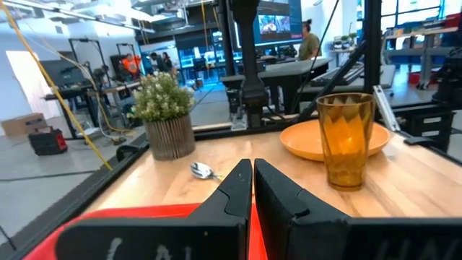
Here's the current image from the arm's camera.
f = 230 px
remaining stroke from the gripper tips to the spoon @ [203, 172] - 37 cm.
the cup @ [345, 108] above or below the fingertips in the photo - Above.
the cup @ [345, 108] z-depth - 36 cm.
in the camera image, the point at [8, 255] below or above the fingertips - Below.
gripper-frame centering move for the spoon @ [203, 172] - 8 cm left, 21 cm down.
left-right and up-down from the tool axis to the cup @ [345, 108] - 16 cm right, 3 cm down.
